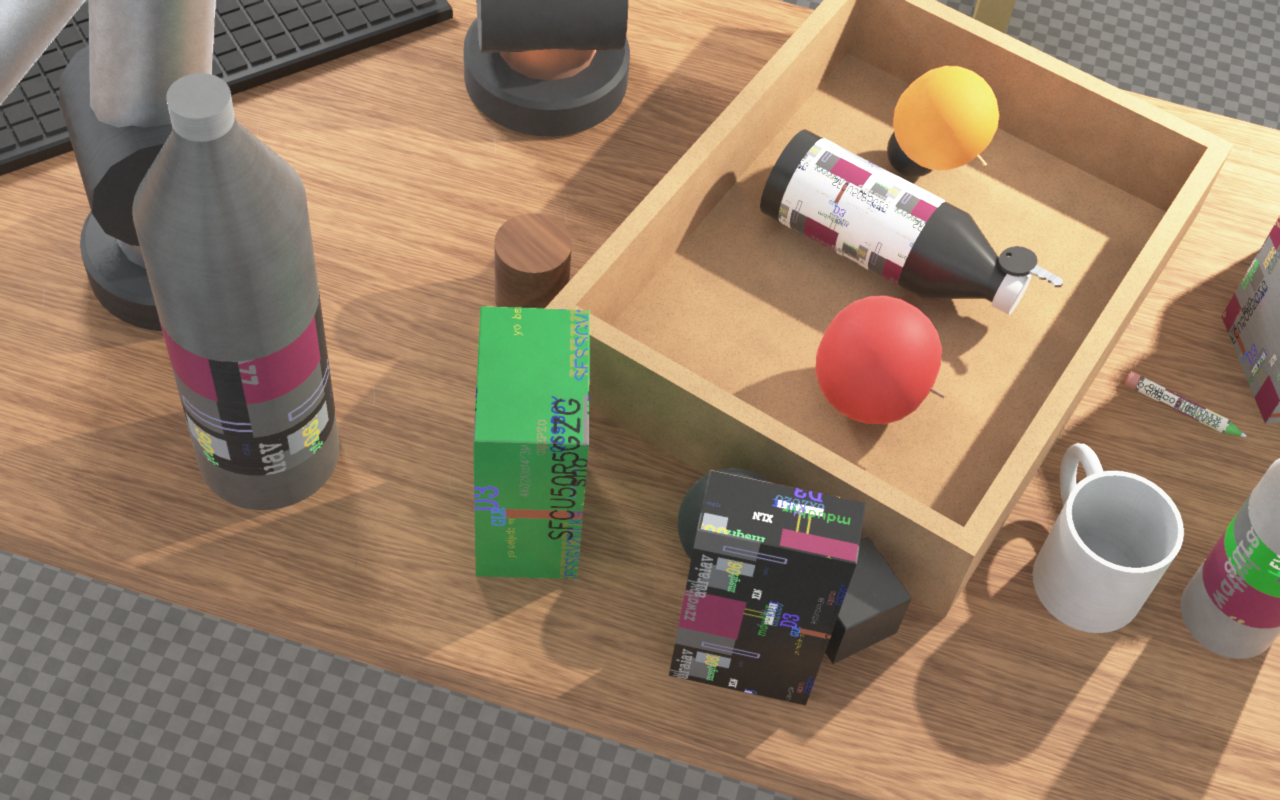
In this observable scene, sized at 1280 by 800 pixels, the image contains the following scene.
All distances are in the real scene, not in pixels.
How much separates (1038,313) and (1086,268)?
0.058 m

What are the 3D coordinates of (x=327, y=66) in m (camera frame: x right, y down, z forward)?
(-0.231, -0.247, 1.260)

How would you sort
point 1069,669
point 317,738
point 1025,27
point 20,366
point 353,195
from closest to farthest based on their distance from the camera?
point 1069,669, point 20,366, point 353,195, point 317,738, point 1025,27

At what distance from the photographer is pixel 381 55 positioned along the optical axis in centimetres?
127.1

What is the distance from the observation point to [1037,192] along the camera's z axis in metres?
1.235

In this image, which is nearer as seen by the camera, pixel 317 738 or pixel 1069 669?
pixel 1069 669

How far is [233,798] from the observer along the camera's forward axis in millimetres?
1896

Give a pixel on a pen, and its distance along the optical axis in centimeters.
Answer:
(1182, 404), 112.7 centimeters

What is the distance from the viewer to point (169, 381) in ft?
3.580

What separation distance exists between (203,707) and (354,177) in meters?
0.959

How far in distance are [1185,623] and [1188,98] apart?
178.6 cm

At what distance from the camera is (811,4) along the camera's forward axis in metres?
2.701

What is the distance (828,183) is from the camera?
1.143 metres

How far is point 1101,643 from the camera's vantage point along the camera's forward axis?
3.383 feet

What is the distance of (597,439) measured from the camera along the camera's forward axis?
1.089 m

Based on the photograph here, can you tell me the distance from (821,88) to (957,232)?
213 millimetres

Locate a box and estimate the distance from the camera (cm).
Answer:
[765,586], 89.1 cm

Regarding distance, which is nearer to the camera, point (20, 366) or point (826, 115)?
point (20, 366)

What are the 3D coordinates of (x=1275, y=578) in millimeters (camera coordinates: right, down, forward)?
(357, 100, 955)
